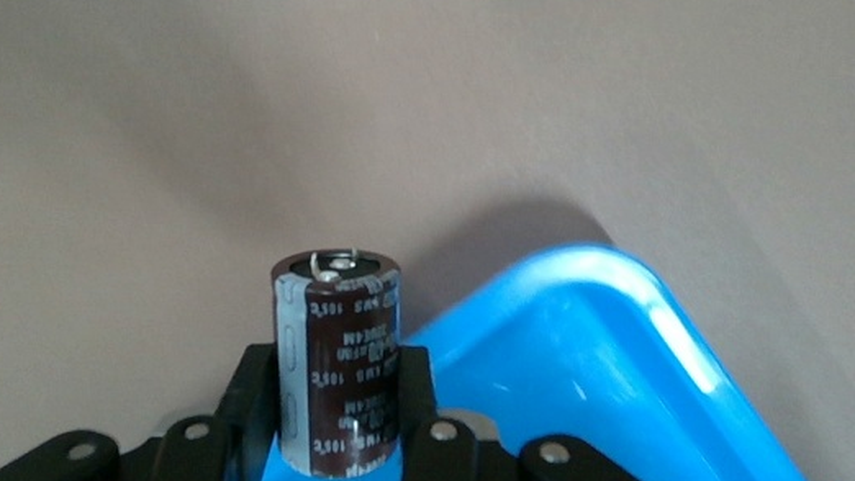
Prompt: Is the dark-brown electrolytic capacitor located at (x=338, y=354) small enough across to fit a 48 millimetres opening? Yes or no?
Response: yes

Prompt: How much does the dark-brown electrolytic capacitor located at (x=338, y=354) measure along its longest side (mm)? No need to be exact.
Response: 51

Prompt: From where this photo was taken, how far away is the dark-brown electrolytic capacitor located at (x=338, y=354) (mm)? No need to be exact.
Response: 137

